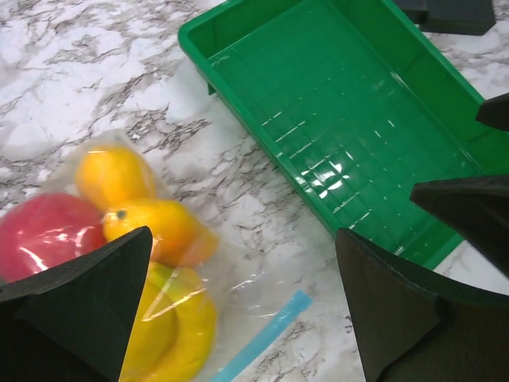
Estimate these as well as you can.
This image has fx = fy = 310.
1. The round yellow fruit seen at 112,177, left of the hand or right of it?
Left, that's it.
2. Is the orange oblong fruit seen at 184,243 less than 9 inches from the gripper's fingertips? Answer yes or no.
yes
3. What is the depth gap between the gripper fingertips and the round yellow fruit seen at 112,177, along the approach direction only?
93 millimetres from the fingertips.
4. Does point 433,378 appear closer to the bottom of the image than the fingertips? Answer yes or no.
Yes.
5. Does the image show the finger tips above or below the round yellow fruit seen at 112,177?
In the image, the finger tips are below the round yellow fruit seen at 112,177.
